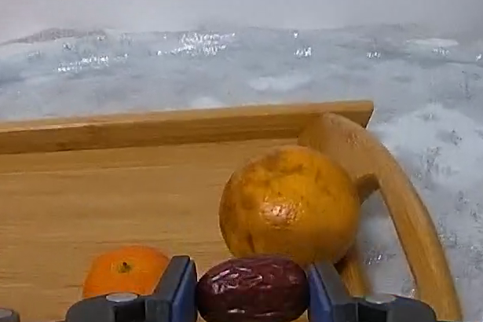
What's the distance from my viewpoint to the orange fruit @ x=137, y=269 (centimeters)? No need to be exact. 19
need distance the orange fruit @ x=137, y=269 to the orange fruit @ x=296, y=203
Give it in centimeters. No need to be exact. 6
